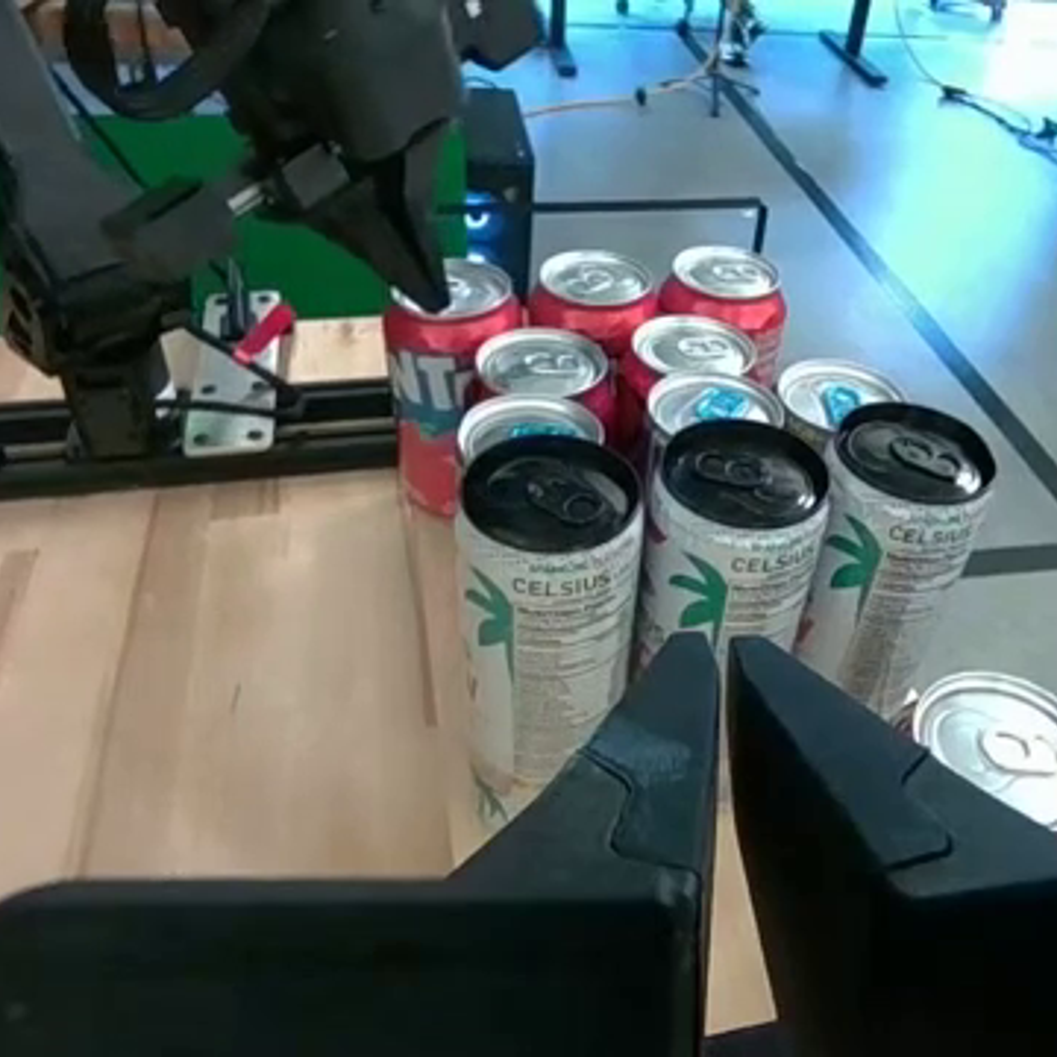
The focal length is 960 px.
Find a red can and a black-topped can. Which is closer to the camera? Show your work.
Red can: at (436, 339), depth ≈ 42.5 cm
Black-topped can: at (547, 529), depth ≈ 27.3 cm
Depths: 27.3 < 42.5
Closer: black-topped can
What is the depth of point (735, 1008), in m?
0.326
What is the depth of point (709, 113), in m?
3.729
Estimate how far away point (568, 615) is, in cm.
27.1
